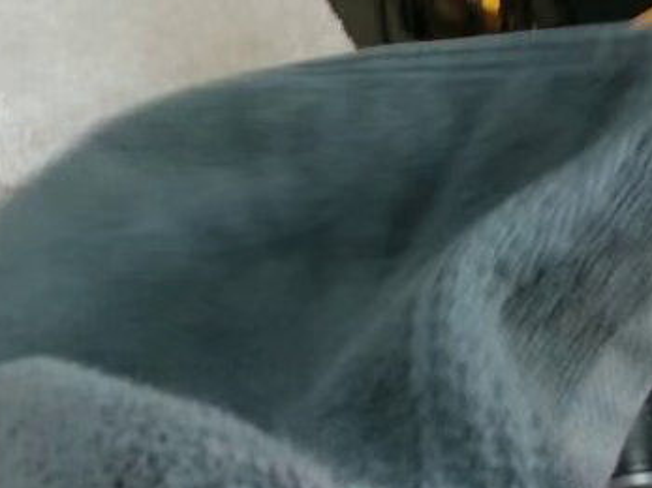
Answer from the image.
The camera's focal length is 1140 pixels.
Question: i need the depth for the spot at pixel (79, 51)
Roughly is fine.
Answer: approx. 21 inches

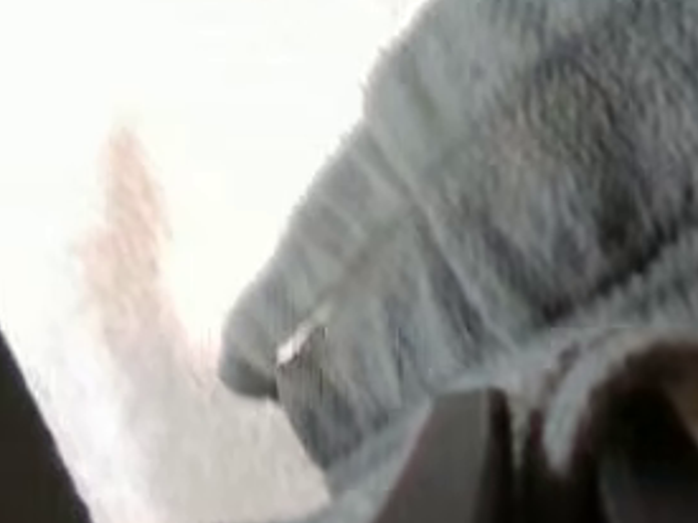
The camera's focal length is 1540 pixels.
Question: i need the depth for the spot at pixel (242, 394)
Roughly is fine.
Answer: approx. 16 inches

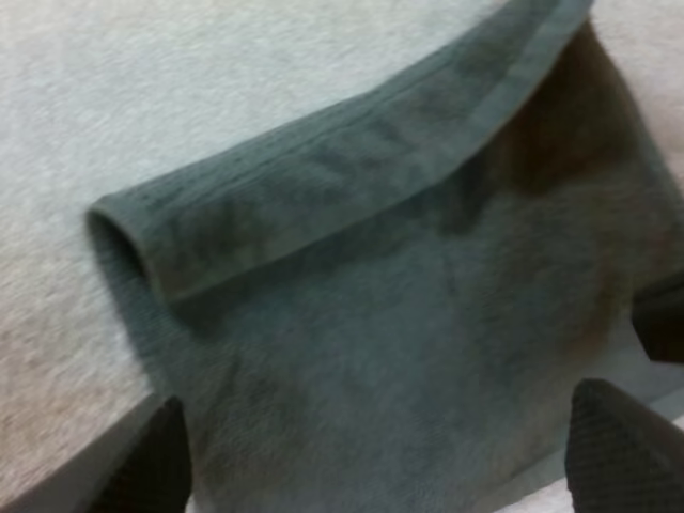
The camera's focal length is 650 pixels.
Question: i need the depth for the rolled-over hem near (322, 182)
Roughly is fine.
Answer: approx. 13 inches

